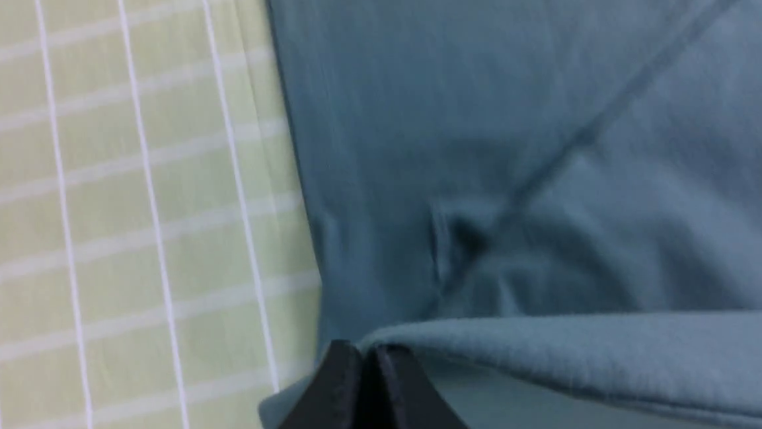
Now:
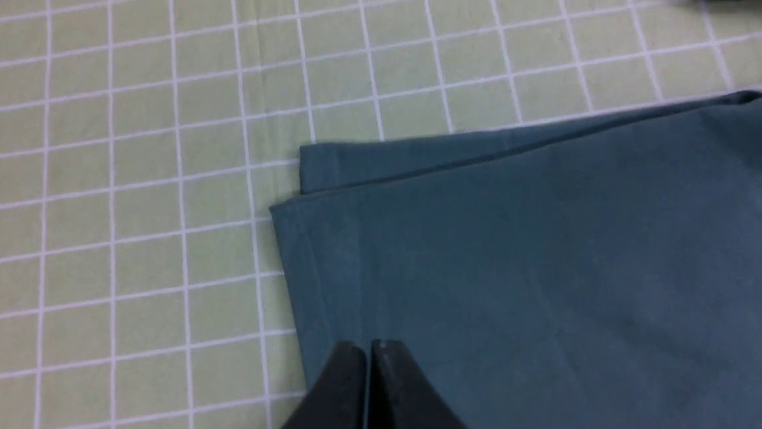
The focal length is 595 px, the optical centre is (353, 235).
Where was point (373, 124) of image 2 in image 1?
out of view
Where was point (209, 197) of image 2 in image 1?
out of view
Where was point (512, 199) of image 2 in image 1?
out of view
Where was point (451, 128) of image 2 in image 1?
out of view
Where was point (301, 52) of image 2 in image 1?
out of view
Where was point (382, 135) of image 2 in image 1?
out of view
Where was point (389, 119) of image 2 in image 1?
out of view
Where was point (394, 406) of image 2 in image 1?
on the gripper
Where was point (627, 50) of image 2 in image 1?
out of view
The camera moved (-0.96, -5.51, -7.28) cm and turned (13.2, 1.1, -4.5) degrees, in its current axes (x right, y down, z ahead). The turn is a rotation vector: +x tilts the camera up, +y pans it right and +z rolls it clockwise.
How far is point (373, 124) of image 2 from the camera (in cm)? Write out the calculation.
Match in image 1: out of view, so can't triangulate
Depth by eye ≈ 45.0 cm
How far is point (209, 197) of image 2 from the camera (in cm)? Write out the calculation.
Match in image 1: out of view, so can't triangulate
Depth by eye ≈ 43.9 cm
